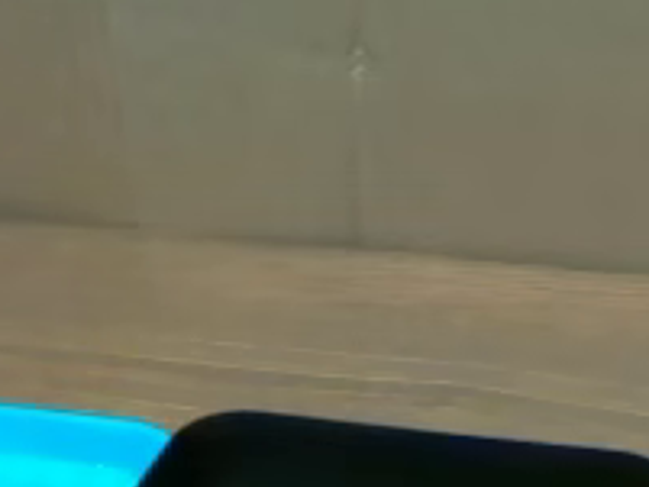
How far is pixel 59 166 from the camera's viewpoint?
0.704 m

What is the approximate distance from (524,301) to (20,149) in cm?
34.6

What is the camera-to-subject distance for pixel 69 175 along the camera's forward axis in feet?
2.308

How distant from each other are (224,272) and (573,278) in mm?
205

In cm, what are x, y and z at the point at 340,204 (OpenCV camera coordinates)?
(1.2, -2.3, 65.1)

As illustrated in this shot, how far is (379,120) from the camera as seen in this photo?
0.619m

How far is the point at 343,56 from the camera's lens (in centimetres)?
60.8

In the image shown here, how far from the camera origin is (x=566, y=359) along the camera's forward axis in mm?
517

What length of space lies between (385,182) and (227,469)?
0.885ft

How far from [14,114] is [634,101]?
389 mm

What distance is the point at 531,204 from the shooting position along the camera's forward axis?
0.612m

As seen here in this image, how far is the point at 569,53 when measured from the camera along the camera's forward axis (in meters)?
0.567

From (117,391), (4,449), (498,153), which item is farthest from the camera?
(498,153)

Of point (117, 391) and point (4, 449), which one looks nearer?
point (4, 449)

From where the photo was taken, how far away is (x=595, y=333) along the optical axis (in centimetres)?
53.7

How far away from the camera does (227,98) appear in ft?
2.108

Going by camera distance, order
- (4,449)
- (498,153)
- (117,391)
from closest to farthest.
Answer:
1. (4,449)
2. (117,391)
3. (498,153)

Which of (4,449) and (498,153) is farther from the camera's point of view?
(498,153)

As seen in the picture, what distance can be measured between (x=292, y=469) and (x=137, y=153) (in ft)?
1.072

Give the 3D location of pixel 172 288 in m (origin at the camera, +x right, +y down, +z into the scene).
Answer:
(-0.084, 0.026, 0.610)

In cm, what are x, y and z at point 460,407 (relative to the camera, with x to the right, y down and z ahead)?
(6.4, 7.6, 47.9)

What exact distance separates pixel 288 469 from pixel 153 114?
320mm
